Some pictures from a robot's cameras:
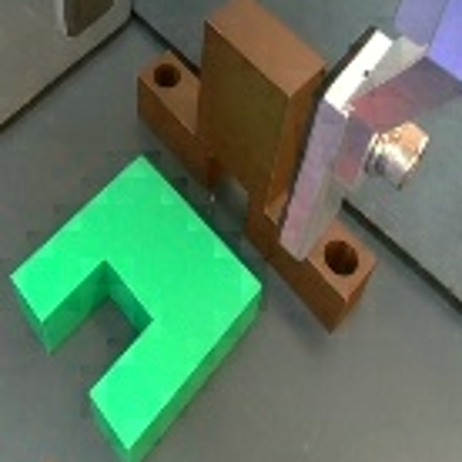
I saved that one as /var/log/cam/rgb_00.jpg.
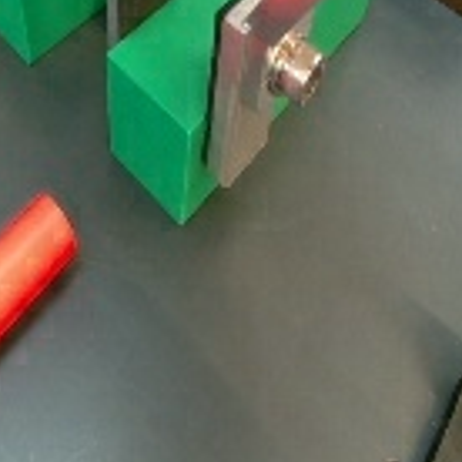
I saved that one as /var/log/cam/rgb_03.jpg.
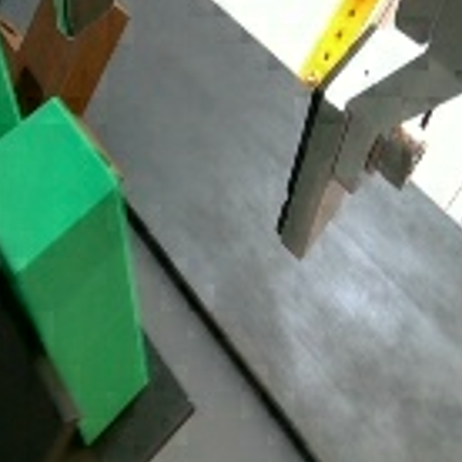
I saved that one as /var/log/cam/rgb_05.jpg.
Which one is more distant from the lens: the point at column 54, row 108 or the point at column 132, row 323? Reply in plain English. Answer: The point at column 132, row 323, it's more distant.
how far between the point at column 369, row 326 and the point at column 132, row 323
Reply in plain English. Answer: That's roughly 25 centimeters.
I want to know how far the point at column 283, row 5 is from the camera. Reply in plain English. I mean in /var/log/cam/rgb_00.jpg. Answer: It's 37 centimeters away.
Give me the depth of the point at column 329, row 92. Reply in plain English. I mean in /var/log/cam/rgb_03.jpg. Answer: Roughly 18 centimeters.
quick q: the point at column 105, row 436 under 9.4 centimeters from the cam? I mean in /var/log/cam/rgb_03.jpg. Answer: no
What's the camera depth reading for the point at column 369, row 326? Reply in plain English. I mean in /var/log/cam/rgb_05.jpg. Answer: Its depth is about 39 centimeters.
